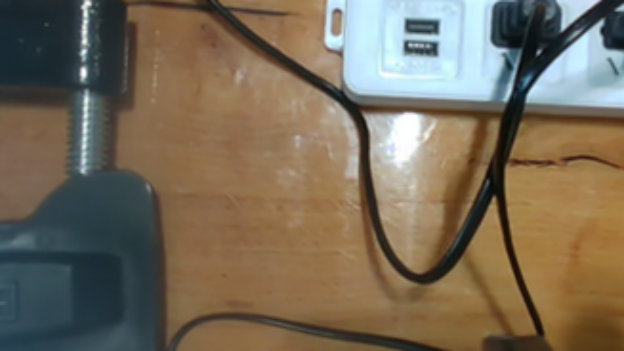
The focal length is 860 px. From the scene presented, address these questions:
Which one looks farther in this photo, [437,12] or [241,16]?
[241,16]

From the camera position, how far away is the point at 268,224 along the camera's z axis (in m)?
0.373

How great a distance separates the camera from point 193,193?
37.5 cm

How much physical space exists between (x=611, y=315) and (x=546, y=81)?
0.347 feet

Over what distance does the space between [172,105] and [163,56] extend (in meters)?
0.022

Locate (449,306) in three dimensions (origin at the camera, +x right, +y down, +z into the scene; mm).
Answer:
(59, 56, 367)

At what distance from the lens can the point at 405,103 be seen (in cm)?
36.2

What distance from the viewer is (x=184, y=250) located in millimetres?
374

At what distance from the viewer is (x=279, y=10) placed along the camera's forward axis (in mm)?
377

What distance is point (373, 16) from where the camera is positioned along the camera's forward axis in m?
0.345

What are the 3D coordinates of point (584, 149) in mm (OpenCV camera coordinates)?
(118, -11, 366)

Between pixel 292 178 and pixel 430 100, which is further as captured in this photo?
pixel 292 178

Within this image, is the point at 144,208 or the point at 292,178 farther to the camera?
the point at 292,178

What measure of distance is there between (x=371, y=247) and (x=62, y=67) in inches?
5.75

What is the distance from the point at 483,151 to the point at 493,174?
37 millimetres

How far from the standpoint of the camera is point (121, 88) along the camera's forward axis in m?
0.360

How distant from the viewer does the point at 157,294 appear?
13.93 inches

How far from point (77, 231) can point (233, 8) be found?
0.381ft

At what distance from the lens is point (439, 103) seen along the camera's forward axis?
0.357 m

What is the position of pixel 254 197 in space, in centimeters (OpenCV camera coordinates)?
(-2.5, 0.9, 37.4)
